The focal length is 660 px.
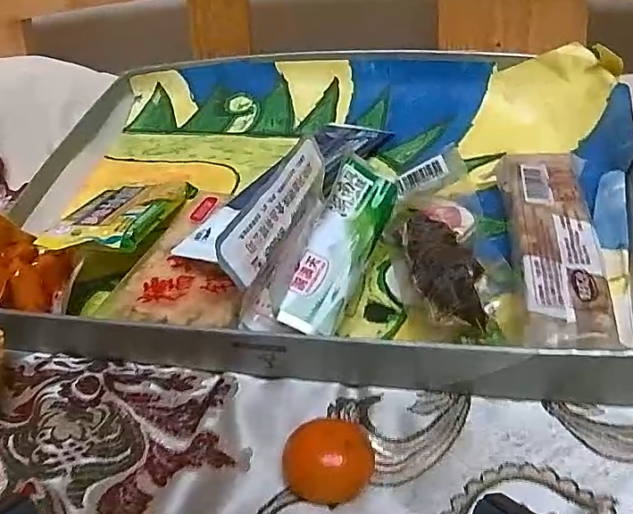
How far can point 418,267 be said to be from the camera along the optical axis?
288 mm

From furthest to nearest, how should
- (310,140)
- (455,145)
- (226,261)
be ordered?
1. (455,145)
2. (310,140)
3. (226,261)

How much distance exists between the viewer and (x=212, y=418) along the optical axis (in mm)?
266

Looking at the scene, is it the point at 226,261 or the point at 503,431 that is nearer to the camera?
the point at 503,431

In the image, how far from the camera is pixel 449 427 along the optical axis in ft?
0.83

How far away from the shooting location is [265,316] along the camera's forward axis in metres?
0.28

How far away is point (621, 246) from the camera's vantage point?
0.30m

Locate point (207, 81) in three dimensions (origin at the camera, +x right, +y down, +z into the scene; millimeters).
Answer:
(-78, -130, 478)

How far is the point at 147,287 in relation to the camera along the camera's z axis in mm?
316

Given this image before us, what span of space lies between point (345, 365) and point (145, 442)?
3.47 inches

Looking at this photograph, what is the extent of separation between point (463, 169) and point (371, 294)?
0.09 metres

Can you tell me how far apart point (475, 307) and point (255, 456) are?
10.4 cm

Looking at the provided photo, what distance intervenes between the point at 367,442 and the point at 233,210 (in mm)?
145

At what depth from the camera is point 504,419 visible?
0.25m

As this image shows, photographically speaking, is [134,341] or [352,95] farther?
[352,95]

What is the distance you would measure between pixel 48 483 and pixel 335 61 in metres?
0.33

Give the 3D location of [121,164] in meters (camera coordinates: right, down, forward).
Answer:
(-0.134, -0.066, 0.450)

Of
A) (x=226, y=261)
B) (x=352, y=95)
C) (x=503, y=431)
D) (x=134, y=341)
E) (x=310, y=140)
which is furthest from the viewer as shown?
(x=352, y=95)

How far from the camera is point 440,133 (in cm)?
41.7

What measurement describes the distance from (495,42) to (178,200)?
271mm

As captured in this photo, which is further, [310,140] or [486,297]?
[310,140]

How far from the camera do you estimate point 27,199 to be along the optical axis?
389 mm

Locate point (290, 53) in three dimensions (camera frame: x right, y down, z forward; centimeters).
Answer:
(-1.6, -14.3, 45.7)
